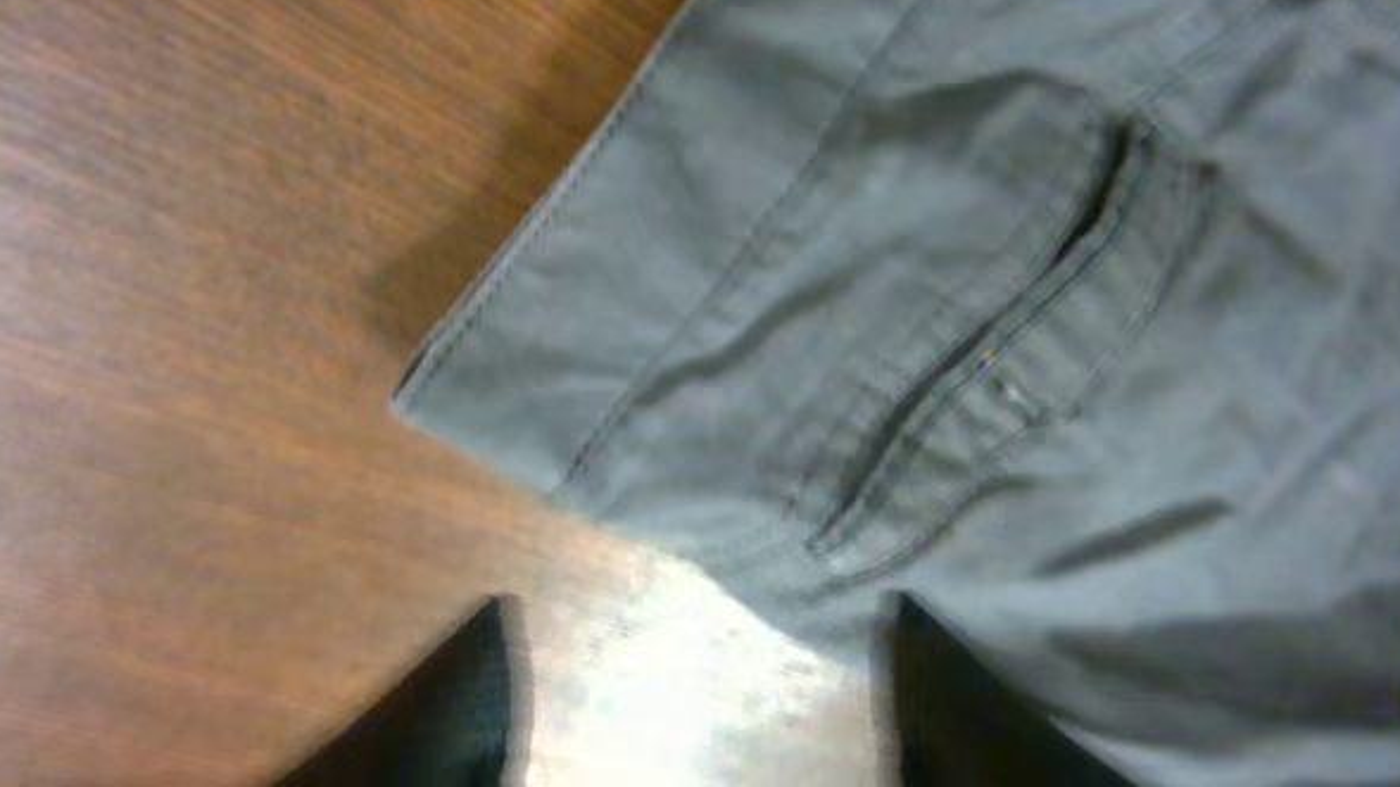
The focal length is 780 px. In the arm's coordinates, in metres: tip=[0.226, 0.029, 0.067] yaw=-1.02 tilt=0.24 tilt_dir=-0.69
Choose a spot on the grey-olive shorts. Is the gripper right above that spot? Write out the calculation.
Grey-olive shorts: pixel (959, 319)
Going straight down, the gripper lands at: (618, 382)
Offset right in the picture ≈ 0.081 m
Offset up in the picture ≈ 0.009 m
Picture right, in the arm's axes = (cos(yaw), sin(yaw)) = (cos(-1.02), sin(-1.02)) = (0.523, -0.852)
Picture up, in the arm's axes = (-sin(yaw), cos(yaw)) = (0.852, 0.523)
Move = offset right × picture right + offset up × picture up = 0.081 × (0.523, -0.852) + 0.009 × (0.852, 0.523) = (0.050, -0.064) m
New position = tip + move = (0.226, 0.029) + (0.050, -0.064) = (0.276, -0.035) m
Distance to move = √(0.050² + (-0.064)²) = 0.081 m
Lined up (within 0.02 m)? 0.081 ≥ 0.02, so no
